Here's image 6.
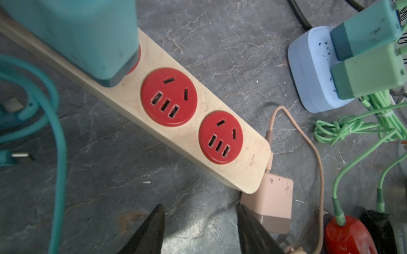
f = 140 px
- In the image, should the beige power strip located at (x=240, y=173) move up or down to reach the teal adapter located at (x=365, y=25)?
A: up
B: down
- A
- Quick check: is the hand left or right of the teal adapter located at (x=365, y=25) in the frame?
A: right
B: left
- B
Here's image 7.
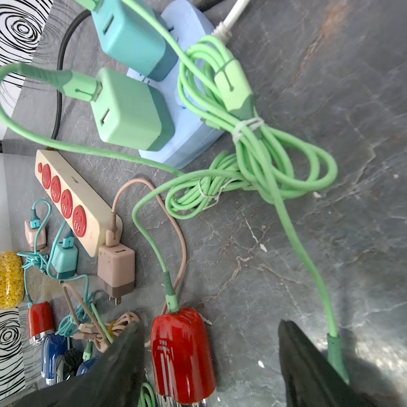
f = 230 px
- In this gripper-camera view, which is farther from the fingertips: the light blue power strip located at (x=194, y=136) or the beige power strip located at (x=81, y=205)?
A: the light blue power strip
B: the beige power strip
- B
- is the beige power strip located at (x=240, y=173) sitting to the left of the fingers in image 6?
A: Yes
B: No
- B
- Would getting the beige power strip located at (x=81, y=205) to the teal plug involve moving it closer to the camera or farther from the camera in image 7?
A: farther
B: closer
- B
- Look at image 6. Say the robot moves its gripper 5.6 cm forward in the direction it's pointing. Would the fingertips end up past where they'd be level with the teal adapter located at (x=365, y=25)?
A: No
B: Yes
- A
